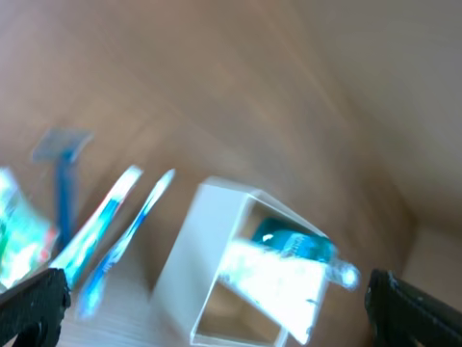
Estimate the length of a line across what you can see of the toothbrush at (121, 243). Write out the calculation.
Actual size ≈ 18.8 cm
Edges: (79, 317), (156, 183)
Apparent size = √((156 − 79)² + (317 − 183)²) = 155 px
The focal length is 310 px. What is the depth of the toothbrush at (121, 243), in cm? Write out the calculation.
Depth = focal length × actual size ÷ apparent size = 310 × 18.8 ÷ 155 = 37.6 cm
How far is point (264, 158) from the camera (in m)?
0.512
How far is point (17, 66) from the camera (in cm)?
29.7
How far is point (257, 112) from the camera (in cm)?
48.6
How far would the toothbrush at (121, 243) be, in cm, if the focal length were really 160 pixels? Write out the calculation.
Depth = focal length × actual size ÷ apparent size = 160 × 18.8 ÷ 155 = 19.4 cm
